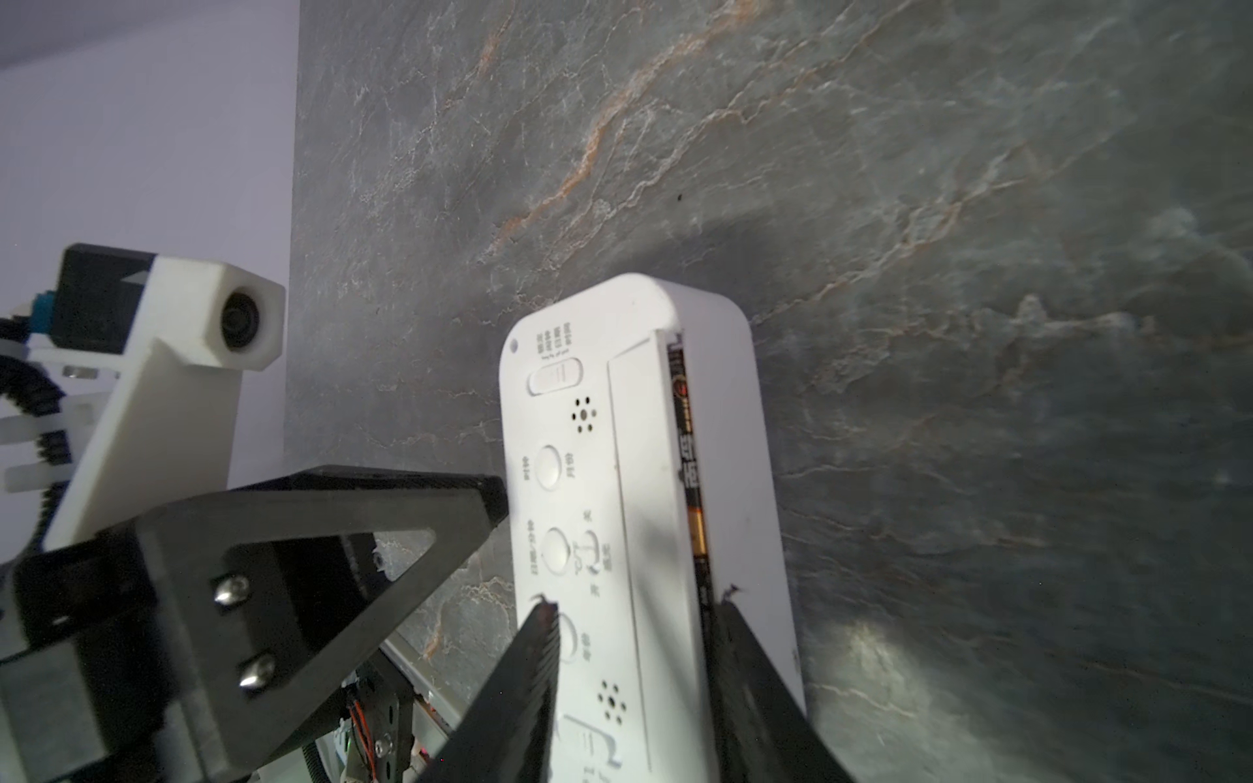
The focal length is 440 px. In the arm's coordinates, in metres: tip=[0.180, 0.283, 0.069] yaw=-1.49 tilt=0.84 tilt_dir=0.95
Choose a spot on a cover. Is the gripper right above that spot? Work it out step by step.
Cover: at (645, 475)
Spot straight below the gripper: (637, 628)
Offset right in the picture ≈ 0.001 m
Offset up in the picture ≈ 0.031 m
Picture right, in the arm's axes = (cos(yaw), sin(yaw)) = (cos(-1.49), sin(-1.49)) = (0.081, -0.997)
Picture up, in the arm's axes = (-sin(yaw), cos(yaw)) = (0.997, 0.081)
Move = offset right · picture right + offset up · picture up = 0.001 · (0.081, -0.997) + 0.031 · (0.997, 0.081) = (0.031, 0.002) m
Target = tip + move = (0.180, 0.283) + (0.031, 0.002) = (0.211, 0.285) m
Distance to move = √(0.031² + 0.002²) = 0.031 m
Lined up (within 0.02 m)? 0.031 ≥ 0.02, so no
